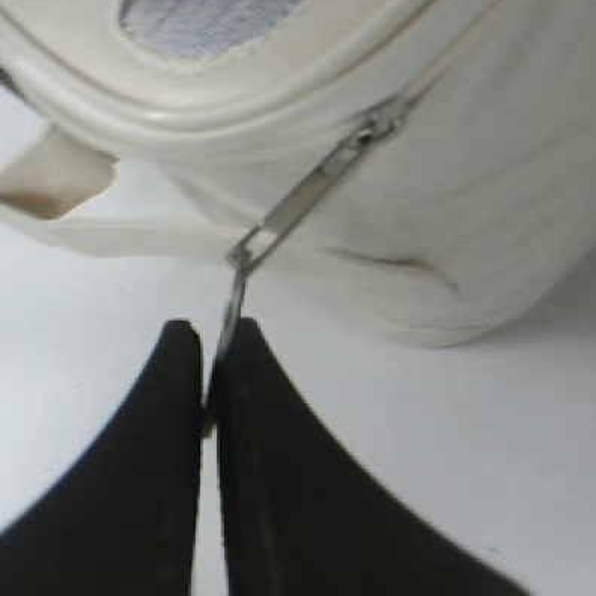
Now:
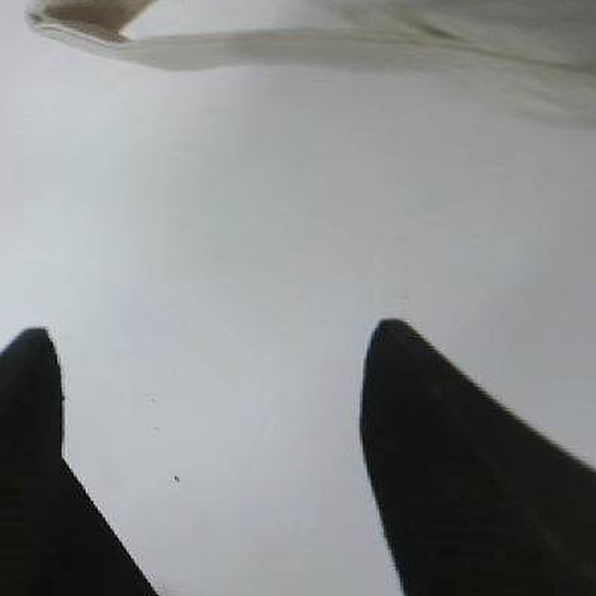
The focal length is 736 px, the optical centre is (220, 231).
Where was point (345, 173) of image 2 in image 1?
[216, 298]
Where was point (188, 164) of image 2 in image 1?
[92, 278]
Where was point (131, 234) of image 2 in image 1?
[30, 335]
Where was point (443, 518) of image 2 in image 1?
on the gripper
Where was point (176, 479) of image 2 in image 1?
hidden
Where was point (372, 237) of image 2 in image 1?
hidden
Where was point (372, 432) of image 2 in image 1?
on the gripper
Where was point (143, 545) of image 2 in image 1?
out of view
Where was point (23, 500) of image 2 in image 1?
on the gripper
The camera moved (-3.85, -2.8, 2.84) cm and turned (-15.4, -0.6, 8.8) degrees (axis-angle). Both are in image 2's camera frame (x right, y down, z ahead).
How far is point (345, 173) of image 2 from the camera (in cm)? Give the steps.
In image 1: (216, 298)
Lens distortion: small
Without the rotation = (216, 298) rotated by (15.4, 0.6, -8.8) degrees = (219, 99)
Disparity in x = 219 − 345 = -126 px
Pixels from centre = 219 − 220 = -1 px
Depth = (focal length × move right − pixels from centre × move ahead) / disparity = (736 × (-3.85) − (-1) × 2.84) / (-126) = (-2833.6 − (-2.84)) / (-126) = -2830.76 / (-126) = 22.5 cm
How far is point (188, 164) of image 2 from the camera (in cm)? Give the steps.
In image 1: (92, 278)
Lens distortion: small
Without the rotation = (92, 278) rotated by (15.4, 0.6, -8.8) degrees = (91, 98)
Disparity in x = 91 − 188 = -97 px
Pixels from centre = 91 − 220 = -129 px
Depth = (focal length × move right − pixels from centre × move ahead) / disparity = (736 × (-3.85) − (-129) × 2.84) / (-97) = (-2833.6 − (-366.36)) / (-97) = -2467.24 / (-97) = 25.4 cm
